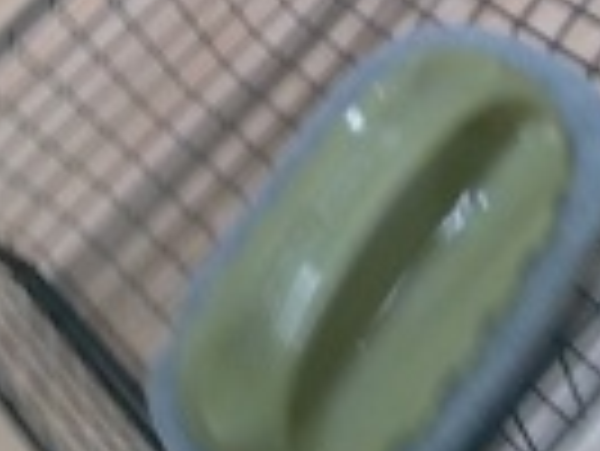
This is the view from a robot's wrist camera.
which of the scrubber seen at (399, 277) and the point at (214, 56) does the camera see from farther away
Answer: point at (214, 56)
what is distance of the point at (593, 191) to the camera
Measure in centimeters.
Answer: 23.4
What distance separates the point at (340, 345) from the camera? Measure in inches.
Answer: 8.6
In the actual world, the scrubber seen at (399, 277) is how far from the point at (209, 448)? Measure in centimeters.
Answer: 5.6
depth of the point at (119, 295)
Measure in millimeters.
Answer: 284
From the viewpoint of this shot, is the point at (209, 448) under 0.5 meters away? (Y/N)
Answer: Y
